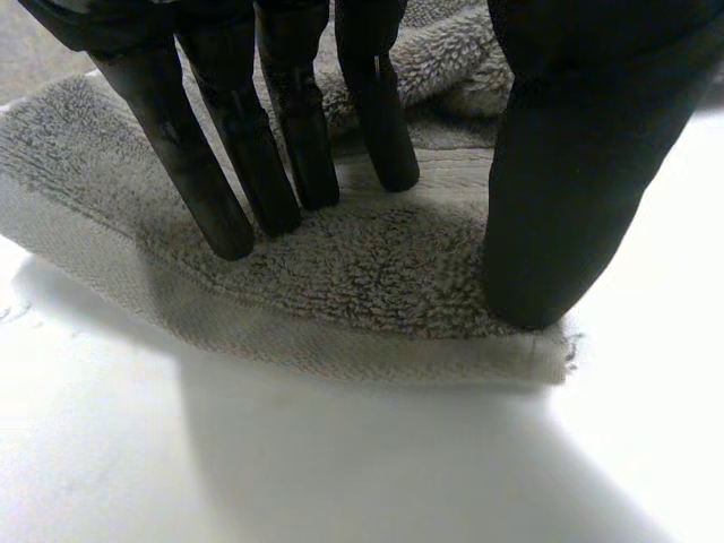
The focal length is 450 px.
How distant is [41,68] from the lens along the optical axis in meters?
0.578

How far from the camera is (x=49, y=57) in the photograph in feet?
1.887

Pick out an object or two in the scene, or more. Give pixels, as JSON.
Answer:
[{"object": "flat cloth", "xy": [373, 284]}]
